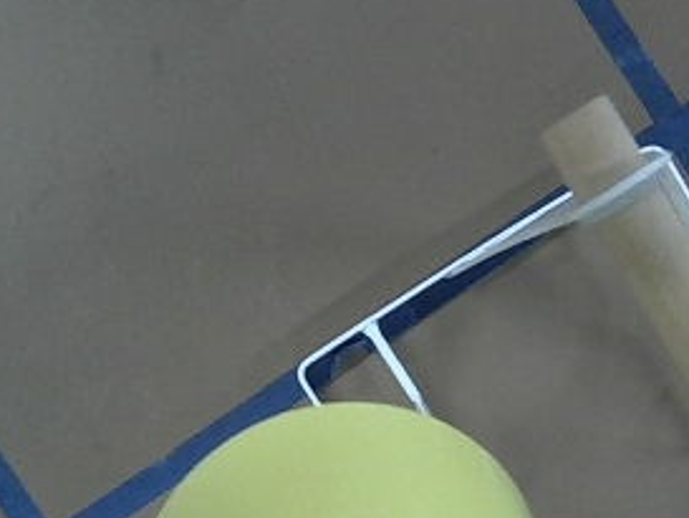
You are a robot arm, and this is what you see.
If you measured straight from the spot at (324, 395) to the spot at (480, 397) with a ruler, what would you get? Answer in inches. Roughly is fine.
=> 2 inches
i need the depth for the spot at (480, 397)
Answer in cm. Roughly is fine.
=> 37 centimeters
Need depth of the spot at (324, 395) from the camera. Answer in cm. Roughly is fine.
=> 37 centimeters
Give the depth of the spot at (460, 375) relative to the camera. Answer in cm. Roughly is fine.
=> 37 centimeters
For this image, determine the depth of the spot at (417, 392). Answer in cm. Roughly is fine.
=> 37 centimeters
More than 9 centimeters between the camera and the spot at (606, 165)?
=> yes
